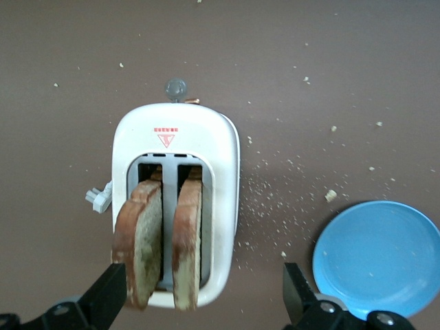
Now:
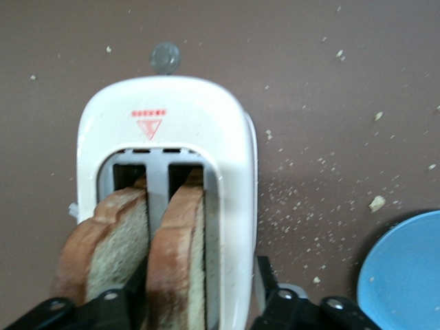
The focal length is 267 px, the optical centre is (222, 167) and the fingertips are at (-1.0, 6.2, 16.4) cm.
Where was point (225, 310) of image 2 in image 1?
[214, 265]
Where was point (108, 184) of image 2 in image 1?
[134, 177]
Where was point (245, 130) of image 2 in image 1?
[231, 143]
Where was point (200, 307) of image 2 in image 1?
[198, 261]
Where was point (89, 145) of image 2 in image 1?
[123, 149]
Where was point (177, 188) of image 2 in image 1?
[183, 181]
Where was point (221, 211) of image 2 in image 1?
[213, 197]
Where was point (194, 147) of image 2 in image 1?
[196, 154]
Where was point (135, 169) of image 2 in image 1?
[148, 166]
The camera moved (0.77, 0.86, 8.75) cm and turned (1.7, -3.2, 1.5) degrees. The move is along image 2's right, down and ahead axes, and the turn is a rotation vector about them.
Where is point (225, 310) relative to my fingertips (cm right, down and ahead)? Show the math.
Same point in image 1: (214, 265)
Lens distortion: small
Corrected for the turn = (214, 265) rotated by (-1.7, 3.2, -1.5) degrees = (232, 274)
Disparity in y = 274 - 310 = -36 px
Pixels from centre = 274 - 167 = 107 px
Depth = (focal length * move down - pixels from centre * move ahead) / disparity = (267 * 0.86 - 107 * 8.75) / (-36) = (229.62 - 936.25) / (-36) = -706.63 / (-36) = 19.6 cm
Right of the camera = (x - centre x) * depth / focal length = (225 - 222) * 19.6 / 267 = 0.2 cm
Down from the camera = (y - centre y) * depth / focal length = (310 - 167) * 19.6 / 267 = 10.5 cm
Offset = (right, down, depth) - fingertips = (0.2, 10.5, 19.6) - (-1.0, 6.2, 16.4) = (1.2, 4.3, 3.2) cm
Between the fingers? no
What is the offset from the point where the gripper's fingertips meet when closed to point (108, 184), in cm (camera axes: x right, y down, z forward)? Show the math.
Same point in image 1: (134, 177)
Lens distortion: small
Corrected for the turn = (134, 177) rotated by (-1.7, 3.2, -1.5) degrees = (151, 187)
Disparity in x = 151 - 108 = 43 px
Pixels from centre = 151 - 222 = -71 px
Depth = (focal length * move right - pixels from centre * move ahead) / disparity = (267 * 0.77 - (-71) * 8.75) / 43 = (205.59 - (-621.25)) / 43 = 826.84 / 43 = 19.2 cm
Right of the camera = (x - centre x) * depth / focal length = (108 - 222) * 19.2 / 267 = -8.2 cm
Down from the camera = (y - centre y) * depth / focal length = (184 - 167) * 19.2 / 267 = 1.2 cm
Offset = (right, down, depth) - fingertips = (-8.2, 1.2, 19.2) - (-1.0, 6.2, 16.4) = (-7.2, -5.0, 2.8) cm
Between the fingers? no
